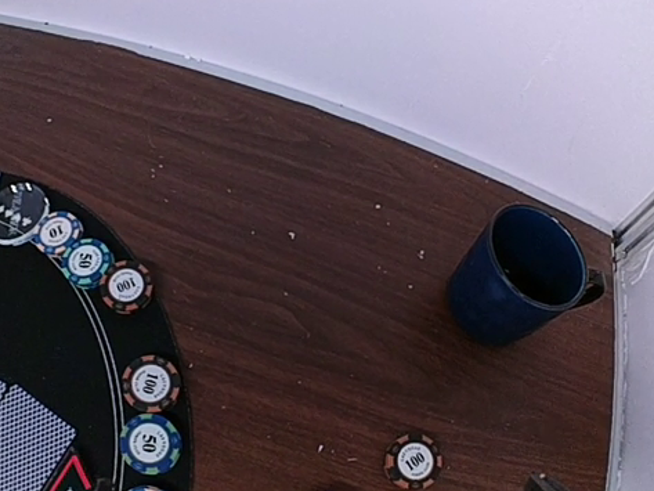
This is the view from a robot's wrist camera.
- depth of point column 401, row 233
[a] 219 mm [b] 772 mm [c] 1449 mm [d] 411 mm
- [d]
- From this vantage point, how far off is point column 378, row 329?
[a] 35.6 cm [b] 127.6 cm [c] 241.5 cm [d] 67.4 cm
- [a]
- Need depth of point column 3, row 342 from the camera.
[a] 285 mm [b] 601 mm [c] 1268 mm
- [a]
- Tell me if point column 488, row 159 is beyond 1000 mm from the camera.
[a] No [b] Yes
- [a]
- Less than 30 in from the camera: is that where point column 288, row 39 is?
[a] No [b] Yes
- [b]
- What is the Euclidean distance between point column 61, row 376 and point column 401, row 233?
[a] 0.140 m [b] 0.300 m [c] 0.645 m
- [b]
